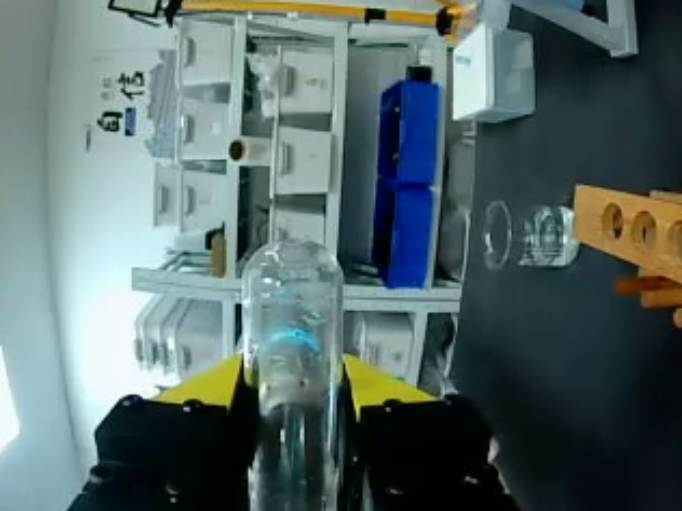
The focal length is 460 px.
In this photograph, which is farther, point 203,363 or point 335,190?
point 203,363

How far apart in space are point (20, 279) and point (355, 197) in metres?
1.942

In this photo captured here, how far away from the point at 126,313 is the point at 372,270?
1465 millimetres

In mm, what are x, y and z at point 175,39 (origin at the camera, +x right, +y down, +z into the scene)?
(-874, -1143, 2120)

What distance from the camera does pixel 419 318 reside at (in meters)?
1.974

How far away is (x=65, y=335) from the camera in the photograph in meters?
2.514

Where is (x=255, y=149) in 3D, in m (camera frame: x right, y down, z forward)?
(-0.316, -0.392, 1.642)

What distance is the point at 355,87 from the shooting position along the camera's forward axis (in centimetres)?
223.6

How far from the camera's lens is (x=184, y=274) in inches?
74.32

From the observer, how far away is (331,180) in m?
1.782

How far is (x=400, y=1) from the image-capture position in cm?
205.8

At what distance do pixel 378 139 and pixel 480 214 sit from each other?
5.583 ft

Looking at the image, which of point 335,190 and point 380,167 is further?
point 380,167

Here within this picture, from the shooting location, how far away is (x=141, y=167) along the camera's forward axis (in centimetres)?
228.2

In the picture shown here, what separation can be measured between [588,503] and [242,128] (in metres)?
1.824

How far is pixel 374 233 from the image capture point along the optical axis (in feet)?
7.764

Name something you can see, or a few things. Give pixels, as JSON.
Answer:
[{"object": "beaker", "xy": [525, 238]}, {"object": "tube", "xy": [292, 309]}]
